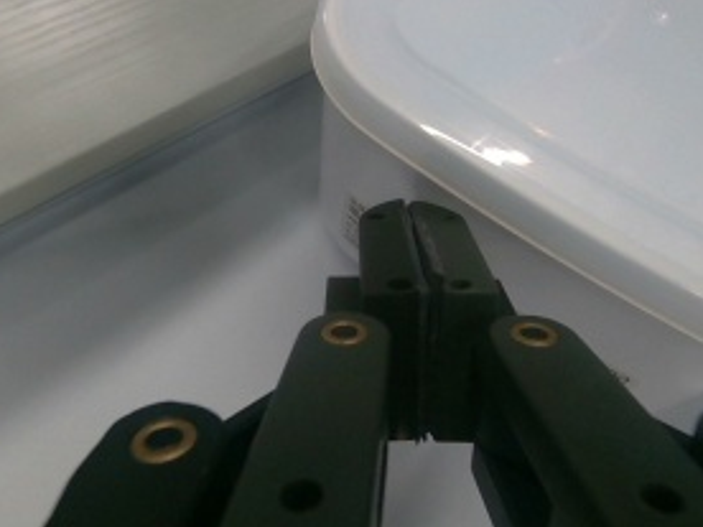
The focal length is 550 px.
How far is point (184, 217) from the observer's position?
0.149 meters

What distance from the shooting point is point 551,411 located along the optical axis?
61 mm

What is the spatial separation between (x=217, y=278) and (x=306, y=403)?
0.275 ft

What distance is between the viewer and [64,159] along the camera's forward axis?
13.7 centimetres

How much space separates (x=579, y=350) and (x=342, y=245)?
0.280ft

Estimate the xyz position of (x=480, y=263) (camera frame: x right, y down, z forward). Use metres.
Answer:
(0.021, 0.000, 0.089)

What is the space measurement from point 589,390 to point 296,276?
9.1 cm

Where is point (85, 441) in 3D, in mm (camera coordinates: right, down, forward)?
(-57, 38, 119)

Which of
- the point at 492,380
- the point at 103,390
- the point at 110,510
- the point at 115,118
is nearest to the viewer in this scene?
the point at 110,510

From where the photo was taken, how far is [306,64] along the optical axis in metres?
0.173

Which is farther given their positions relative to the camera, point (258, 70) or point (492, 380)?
point (258, 70)

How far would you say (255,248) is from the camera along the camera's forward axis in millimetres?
147

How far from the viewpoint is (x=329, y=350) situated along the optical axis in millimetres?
73

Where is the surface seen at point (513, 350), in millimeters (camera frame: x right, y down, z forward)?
(21, 11, 72)

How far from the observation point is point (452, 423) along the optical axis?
8.3 cm

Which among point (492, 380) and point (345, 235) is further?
point (345, 235)

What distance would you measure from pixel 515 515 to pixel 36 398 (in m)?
0.104

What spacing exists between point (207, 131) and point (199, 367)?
73mm

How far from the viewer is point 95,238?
0.470 ft

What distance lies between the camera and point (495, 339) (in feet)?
0.243

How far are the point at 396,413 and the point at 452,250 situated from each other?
0.029 metres

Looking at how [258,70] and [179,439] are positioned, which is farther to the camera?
[258,70]

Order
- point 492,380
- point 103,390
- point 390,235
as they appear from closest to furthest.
1. point 492,380
2. point 390,235
3. point 103,390
